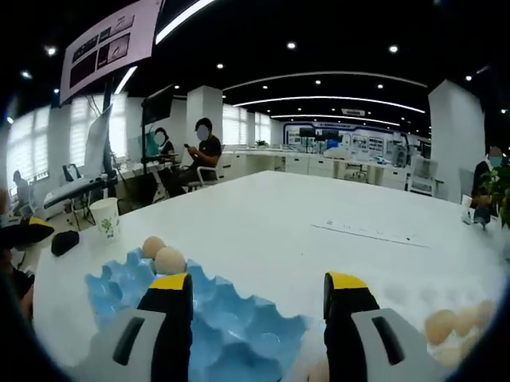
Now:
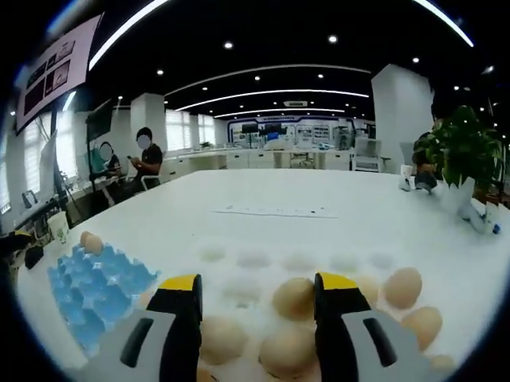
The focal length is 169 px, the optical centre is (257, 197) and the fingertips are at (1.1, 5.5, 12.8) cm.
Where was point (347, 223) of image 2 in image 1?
[435, 254]
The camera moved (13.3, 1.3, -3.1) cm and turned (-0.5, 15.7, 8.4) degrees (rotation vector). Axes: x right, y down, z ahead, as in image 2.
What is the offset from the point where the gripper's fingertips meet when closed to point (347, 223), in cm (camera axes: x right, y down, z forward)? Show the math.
Same point in image 1: (435, 254)
Lens distortion: too large to triangulate
Depth ≈ 30.9 cm
Right of the camera ≈ 18.5 cm
Down from the camera ≈ 5.3 cm
From the fingertips = (right, down, depth) − fingertips = (18.5, 5.3, 30.9) − (1.1, 5.5, 12.8) = (17.4, -0.2, 18.1) cm
Between the fingers? no
